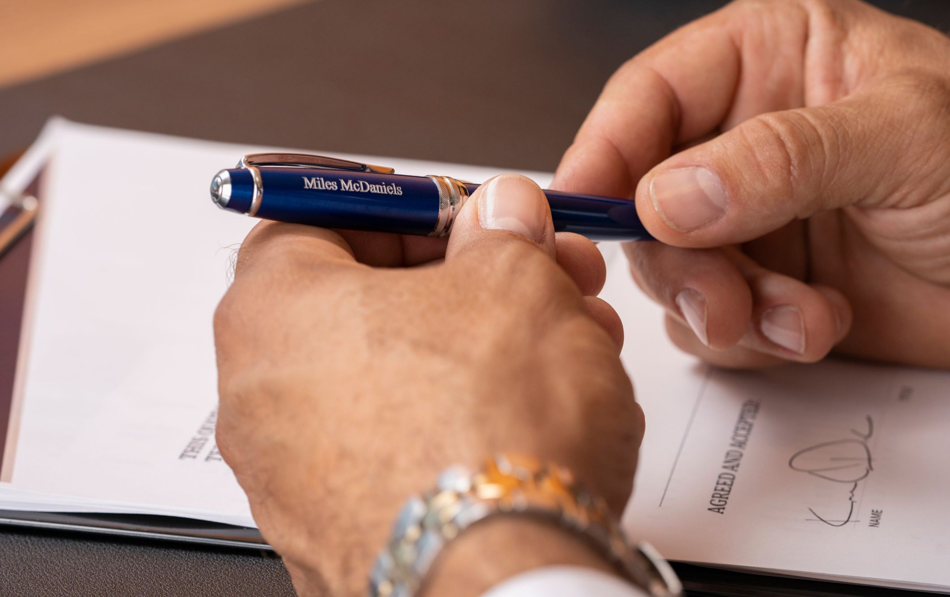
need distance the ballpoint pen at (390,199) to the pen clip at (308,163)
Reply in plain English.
The distance of the ballpoint pen at (390,199) from the pen clip at (308,163) is about 0.9 inches.
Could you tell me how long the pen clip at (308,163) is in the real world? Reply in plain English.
Measured end to end, the pen clip at (308,163) is approximately 1.6 inches.
